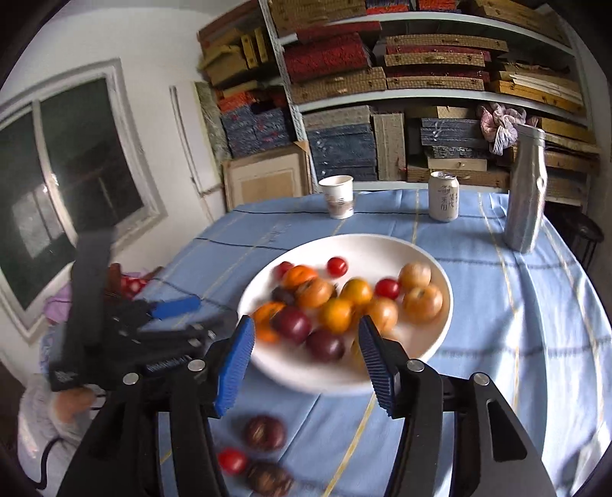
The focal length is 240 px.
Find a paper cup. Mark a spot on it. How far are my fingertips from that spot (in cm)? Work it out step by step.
Where the fingertips would meet: pixel (309, 325), depth ≈ 12.9 cm
Paper cup: pixel (337, 196), depth ≈ 47.9 cm
Ahead = object depth - fingertip depth = 47.9 - 12.9 = 35.0 cm
Right of the fingertips ≈ 6.2 cm
Down from the fingertips ≈ -17.1 cm
Total distance = √(ahead² + right² + down²) = √(35.0² + 6.2² + (-17.1)²) = 39.4 cm
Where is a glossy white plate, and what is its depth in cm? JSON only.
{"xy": [428, 344], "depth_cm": 18.9}
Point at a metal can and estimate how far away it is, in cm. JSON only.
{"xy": [443, 195], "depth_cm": 37.6}
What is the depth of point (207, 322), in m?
0.18
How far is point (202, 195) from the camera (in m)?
1.46
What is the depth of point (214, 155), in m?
1.47
